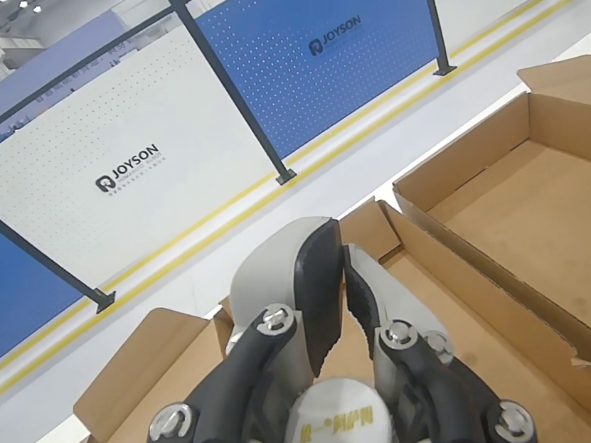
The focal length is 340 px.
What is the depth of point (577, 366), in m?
0.21
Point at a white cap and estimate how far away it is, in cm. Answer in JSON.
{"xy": [338, 424], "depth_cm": 9.0}
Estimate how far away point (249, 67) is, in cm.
199.2
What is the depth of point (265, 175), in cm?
237.3
